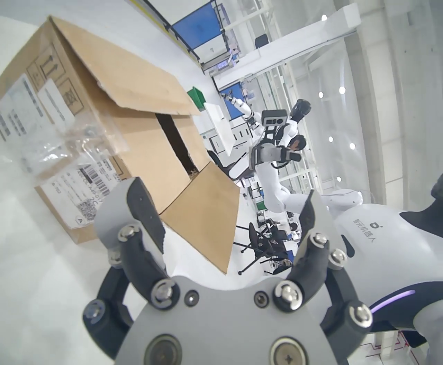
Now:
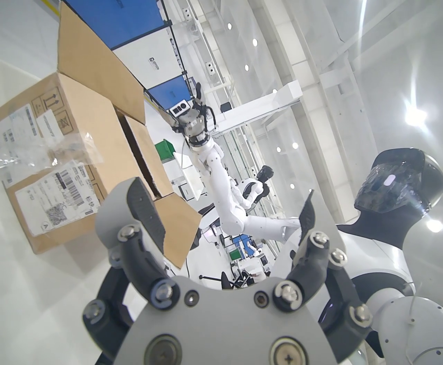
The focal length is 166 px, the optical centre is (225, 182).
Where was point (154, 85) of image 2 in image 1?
[179, 19]
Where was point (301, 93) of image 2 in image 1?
[359, 21]
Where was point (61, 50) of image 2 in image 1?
out of view
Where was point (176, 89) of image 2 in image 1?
[204, 21]
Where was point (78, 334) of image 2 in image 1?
[130, 310]
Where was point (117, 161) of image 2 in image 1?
[146, 141]
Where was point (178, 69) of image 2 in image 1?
out of view
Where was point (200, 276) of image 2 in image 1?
hidden
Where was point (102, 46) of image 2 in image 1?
out of view
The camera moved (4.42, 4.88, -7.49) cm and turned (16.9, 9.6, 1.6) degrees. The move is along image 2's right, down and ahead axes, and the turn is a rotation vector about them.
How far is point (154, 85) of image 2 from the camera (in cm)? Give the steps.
Same point in image 1: (179, 19)
Lens distortion: too large to triangulate
Depth ~ 353.9 cm
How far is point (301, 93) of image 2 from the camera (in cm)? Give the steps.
Same point in image 1: (359, 21)
Lens distortion: too large to triangulate
Depth ~ 424.9 cm
